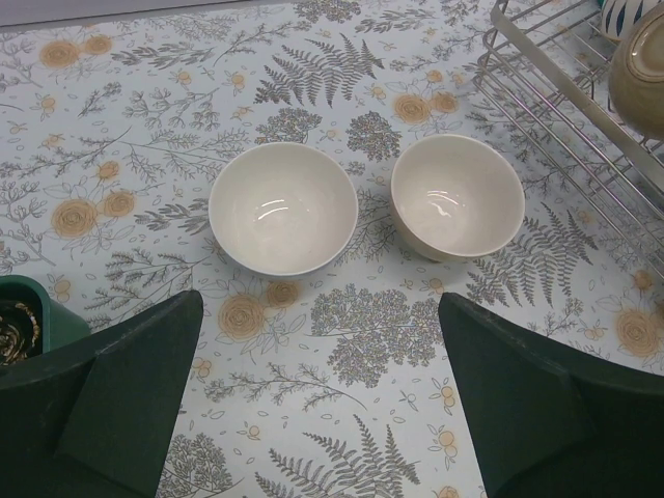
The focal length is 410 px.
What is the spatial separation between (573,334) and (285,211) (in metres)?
0.287

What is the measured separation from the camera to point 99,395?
0.083 m

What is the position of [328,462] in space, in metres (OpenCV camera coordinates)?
(0.004, 0.164, 0.317)

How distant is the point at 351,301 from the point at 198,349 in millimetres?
137

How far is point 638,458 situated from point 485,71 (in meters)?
0.495

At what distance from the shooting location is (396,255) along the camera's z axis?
38.4 centimetres

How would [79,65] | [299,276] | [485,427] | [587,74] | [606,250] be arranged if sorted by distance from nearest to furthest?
[485,427], [299,276], [606,250], [79,65], [587,74]

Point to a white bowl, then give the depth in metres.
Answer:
(282, 208), 0.368 metres

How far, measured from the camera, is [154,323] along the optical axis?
0.361 ft

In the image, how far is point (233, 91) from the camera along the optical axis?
436mm

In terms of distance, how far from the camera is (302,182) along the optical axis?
0.359 metres

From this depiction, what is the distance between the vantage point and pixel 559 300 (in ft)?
1.252

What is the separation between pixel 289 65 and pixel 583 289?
1.261 feet

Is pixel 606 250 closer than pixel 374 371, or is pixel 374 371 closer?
pixel 374 371

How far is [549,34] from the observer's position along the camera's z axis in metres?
0.507

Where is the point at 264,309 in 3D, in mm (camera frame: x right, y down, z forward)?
(-52, 50, 355)

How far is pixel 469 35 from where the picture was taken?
0.495 m

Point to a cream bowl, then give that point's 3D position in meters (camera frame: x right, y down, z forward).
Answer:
(457, 196), at (0.132, -0.056, 0.404)

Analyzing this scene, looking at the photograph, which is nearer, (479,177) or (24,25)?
(479,177)
